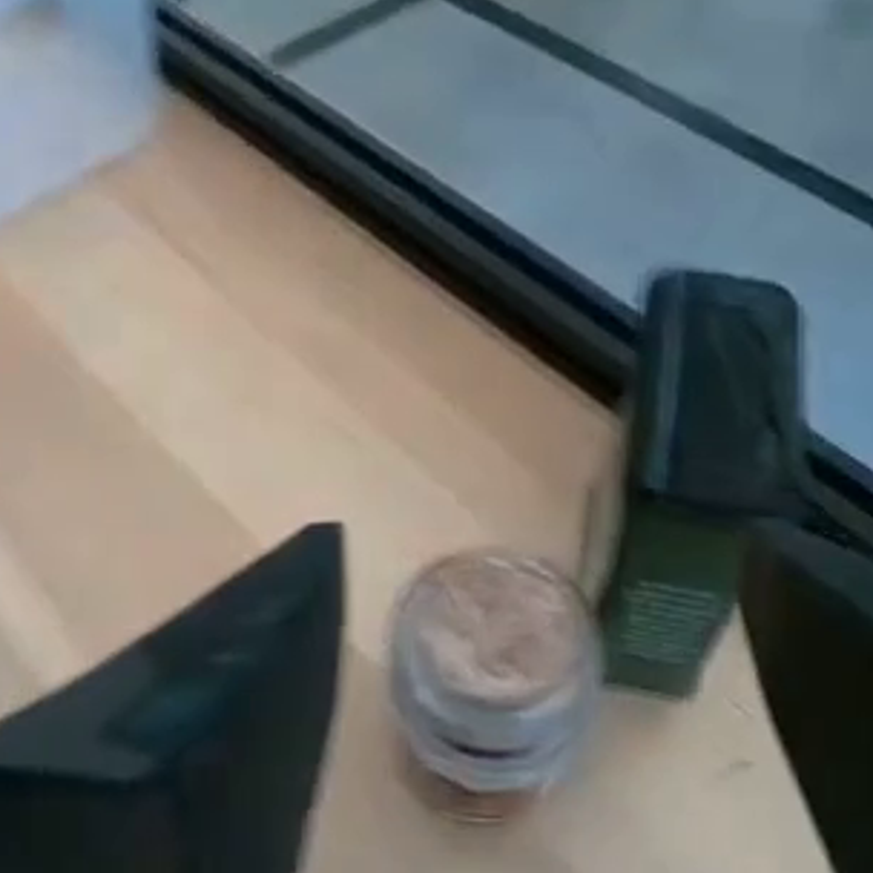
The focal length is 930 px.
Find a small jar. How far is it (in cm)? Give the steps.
Pixel: (498, 661)
Endpoints: (391, 686), (601, 686)
Size in the image = 601 − 391 = 210 px
Physical size ≈ 3.9 cm
Distance = focal length × physical size / size in the image = 930 × 3.9 / 210 = 17.3 cm
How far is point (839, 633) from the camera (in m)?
0.082
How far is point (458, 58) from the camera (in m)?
1.913
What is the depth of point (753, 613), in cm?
9.9
